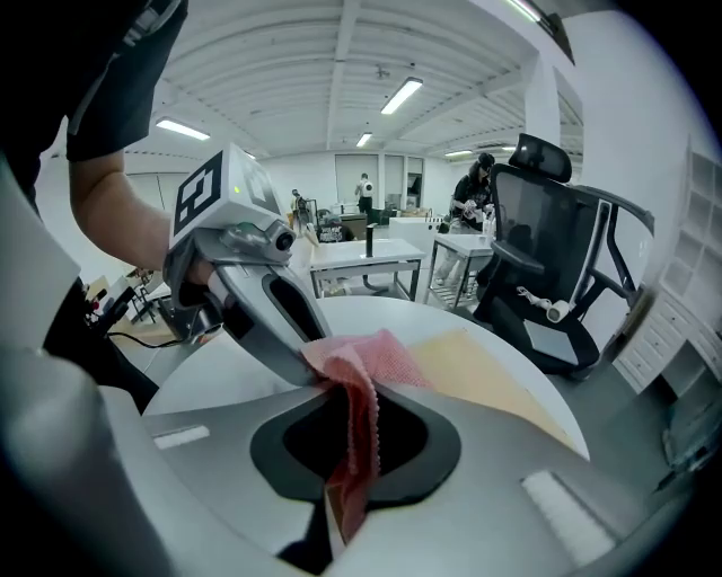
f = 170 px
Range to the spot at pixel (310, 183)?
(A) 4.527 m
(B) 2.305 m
(A)
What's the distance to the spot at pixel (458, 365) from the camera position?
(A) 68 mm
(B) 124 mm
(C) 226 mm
(B)
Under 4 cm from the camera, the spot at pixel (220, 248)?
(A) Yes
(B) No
(B)
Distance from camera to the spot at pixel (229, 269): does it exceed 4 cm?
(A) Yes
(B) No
(A)
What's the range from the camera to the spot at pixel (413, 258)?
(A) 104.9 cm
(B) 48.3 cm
(A)
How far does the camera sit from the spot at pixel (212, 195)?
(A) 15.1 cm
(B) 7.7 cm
(B)
